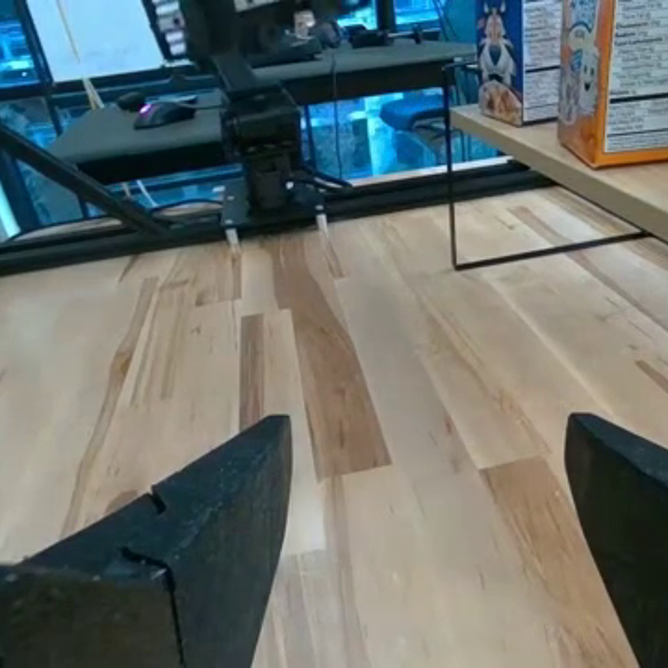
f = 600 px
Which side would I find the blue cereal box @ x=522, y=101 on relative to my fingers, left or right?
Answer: The blue cereal box? right.
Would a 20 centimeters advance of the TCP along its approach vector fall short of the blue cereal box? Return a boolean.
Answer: true
